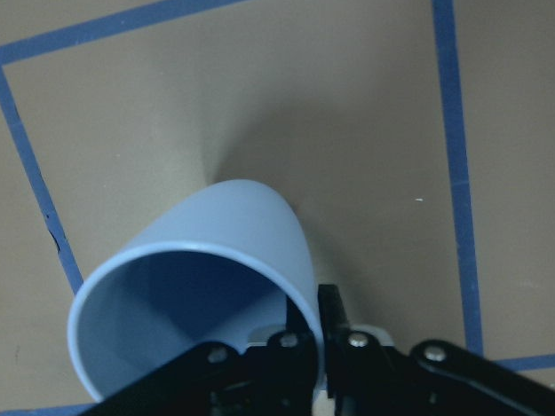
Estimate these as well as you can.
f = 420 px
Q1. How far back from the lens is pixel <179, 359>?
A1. 10.5 centimeters

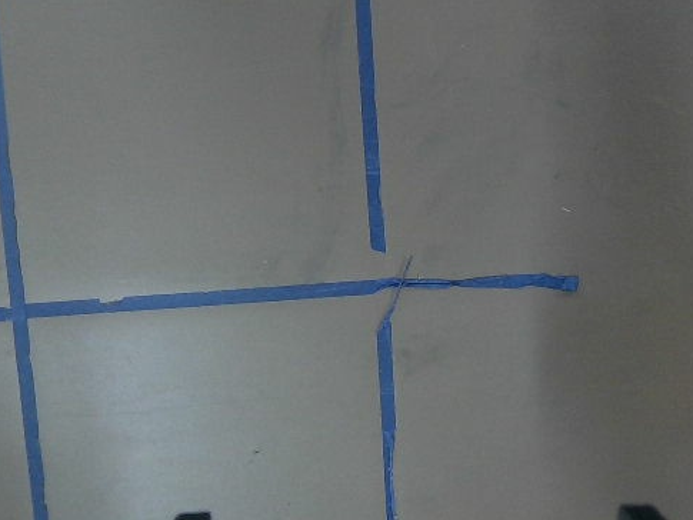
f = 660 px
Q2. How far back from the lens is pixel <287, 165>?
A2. 44.9 centimeters

